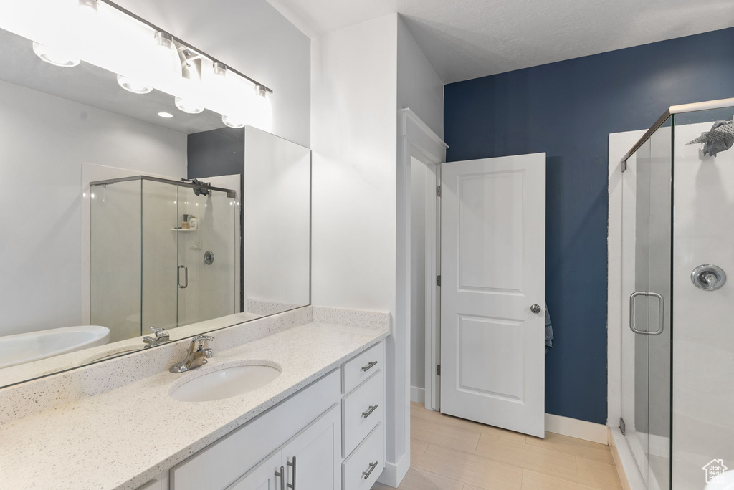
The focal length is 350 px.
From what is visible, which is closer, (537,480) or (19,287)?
(19,287)

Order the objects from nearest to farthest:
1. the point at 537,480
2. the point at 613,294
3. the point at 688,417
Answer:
the point at 688,417 < the point at 537,480 < the point at 613,294

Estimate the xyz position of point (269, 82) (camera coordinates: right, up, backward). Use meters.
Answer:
(-0.53, 0.88, -1.89)

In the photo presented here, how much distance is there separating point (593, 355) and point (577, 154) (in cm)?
141

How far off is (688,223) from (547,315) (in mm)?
1092

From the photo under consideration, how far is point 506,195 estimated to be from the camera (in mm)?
2482

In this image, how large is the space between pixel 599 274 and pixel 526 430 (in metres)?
1.19

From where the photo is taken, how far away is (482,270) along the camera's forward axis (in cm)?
256

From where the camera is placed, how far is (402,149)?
6.56 ft

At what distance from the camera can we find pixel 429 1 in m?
1.86

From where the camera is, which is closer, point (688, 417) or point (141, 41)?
point (141, 41)

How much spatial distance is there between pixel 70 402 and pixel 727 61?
11.9ft

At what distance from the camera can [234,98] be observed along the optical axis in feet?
5.59

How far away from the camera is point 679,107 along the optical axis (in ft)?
4.56

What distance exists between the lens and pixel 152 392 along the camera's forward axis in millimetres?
1153

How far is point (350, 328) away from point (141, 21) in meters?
1.64

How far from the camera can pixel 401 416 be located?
201 centimetres

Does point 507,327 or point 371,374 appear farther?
point 507,327

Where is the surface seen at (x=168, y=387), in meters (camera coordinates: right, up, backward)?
(-0.68, -0.49, -1.19)

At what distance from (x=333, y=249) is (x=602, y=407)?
6.99ft

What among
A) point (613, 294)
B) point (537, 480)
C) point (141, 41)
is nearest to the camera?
point (141, 41)

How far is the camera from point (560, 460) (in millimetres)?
2170

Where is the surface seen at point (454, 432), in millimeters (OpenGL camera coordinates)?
(624, -1333, -2480)
